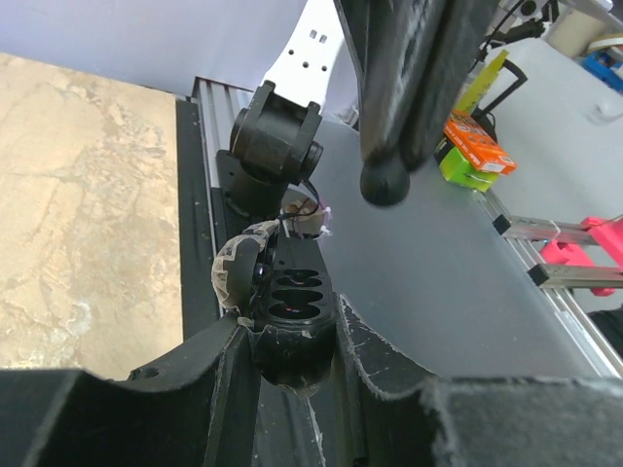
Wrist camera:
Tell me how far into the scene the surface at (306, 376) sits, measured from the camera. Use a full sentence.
From where the picture was taken, the surface at (306, 376) is about 106 mm away.
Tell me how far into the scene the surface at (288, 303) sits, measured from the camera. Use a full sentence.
From where the picture was taken, the surface at (288, 303) is about 118 mm away.
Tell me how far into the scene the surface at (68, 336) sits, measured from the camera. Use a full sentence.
From where the picture was taken, the surface at (68, 336) is about 294 mm away.
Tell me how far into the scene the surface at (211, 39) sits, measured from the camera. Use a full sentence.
From where the picture was taken, the surface at (211, 39) is about 580 mm away.
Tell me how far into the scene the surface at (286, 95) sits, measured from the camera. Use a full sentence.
From where the picture was taken, the surface at (286, 95) is about 358 mm away.
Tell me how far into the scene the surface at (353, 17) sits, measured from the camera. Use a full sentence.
From where the picture was taken, the surface at (353, 17) is about 115 mm away.
